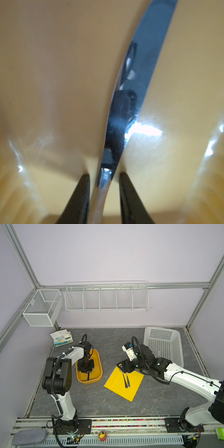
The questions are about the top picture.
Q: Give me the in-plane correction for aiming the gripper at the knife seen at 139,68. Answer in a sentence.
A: The lateral and vertical move bringing the gripper in line with the knife seen at 139,68 is 1.9 centimeters to the right and 7.7 centimeters up.
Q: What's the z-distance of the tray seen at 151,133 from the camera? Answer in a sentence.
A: The distance from the camera to the tray seen at 151,133 is 7.9 centimeters.
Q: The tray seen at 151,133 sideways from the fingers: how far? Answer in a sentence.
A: Centering the tool tip on the tray seen at 151,133 calls for a sideways translation of 3.2 centimeters to the right.
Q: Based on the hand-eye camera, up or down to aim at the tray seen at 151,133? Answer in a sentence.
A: In this camera frame, the fingers aim at the tray seen at 151,133 once they move up.
